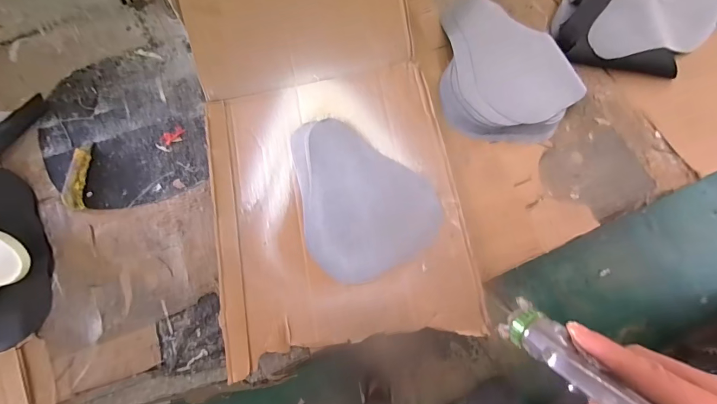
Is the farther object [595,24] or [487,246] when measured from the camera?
[595,24]

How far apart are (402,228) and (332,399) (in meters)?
0.97

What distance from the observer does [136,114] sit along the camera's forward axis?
2.543 ft

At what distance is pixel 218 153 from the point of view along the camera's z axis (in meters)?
0.75

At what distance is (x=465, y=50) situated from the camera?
30.01 inches

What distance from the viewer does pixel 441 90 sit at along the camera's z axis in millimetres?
750

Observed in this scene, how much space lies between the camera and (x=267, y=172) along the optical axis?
734 mm

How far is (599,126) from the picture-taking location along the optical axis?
772 mm

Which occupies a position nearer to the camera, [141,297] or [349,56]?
[141,297]

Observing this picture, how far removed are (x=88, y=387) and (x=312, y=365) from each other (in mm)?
835

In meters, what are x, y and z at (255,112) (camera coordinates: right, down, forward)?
(-0.221, -0.192, 0.768)

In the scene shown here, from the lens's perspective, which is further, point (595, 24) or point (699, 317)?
point (699, 317)

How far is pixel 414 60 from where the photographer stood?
77.4 cm

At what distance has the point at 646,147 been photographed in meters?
0.77

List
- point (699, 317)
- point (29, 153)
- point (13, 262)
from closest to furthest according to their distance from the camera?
point (13, 262) < point (29, 153) < point (699, 317)

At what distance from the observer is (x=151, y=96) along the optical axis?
78.2 centimetres

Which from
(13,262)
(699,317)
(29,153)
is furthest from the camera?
(699,317)

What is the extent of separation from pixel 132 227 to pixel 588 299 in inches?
61.10

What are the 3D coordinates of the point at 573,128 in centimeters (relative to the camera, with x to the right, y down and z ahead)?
(45.8, -15.6, 76.7)

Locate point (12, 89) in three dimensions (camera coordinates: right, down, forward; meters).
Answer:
(-0.772, -0.250, 0.801)

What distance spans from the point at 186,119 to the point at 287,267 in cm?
39.2

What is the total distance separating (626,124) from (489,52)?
34.0 centimetres

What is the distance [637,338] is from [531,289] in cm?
42.6
